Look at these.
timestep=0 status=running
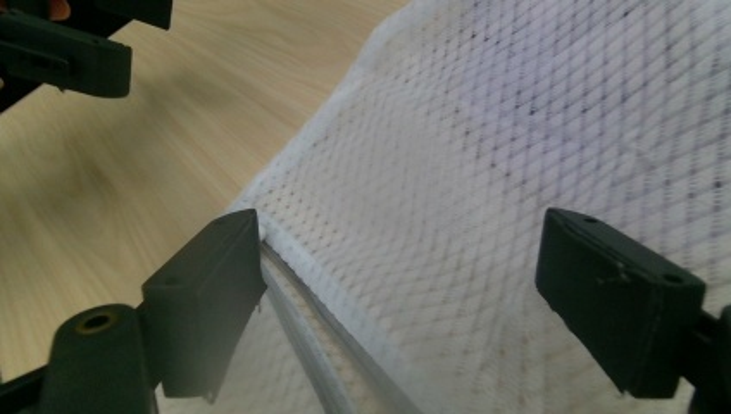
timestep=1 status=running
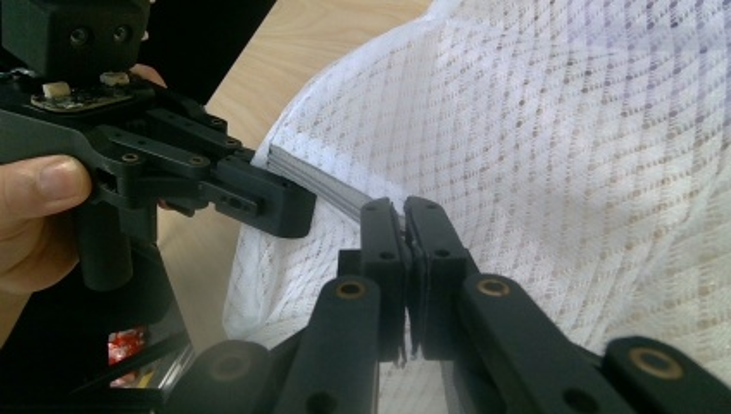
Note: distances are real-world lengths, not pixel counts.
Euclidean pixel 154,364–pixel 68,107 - 1470 millimeters
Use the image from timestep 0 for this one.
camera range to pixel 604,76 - 147 millimeters
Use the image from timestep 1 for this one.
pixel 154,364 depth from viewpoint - 1319 millimeters
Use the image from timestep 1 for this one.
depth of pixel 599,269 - 119 millimeters
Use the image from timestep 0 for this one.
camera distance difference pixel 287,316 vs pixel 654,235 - 33 millimeters
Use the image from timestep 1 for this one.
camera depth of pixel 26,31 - 137 millimeters
